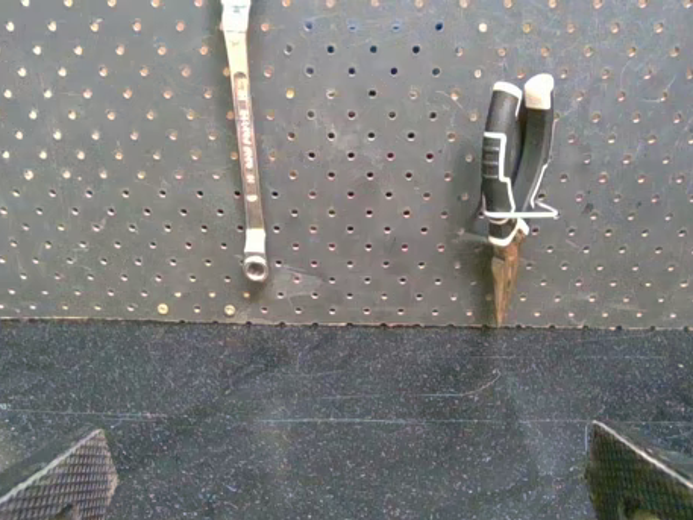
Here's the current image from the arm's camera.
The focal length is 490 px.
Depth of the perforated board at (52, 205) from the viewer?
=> 34.6 centimeters
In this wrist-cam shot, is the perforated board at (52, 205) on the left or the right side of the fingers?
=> Left
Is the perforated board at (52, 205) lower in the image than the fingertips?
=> No
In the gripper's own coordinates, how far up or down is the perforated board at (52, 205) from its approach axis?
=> 3.7 centimeters down
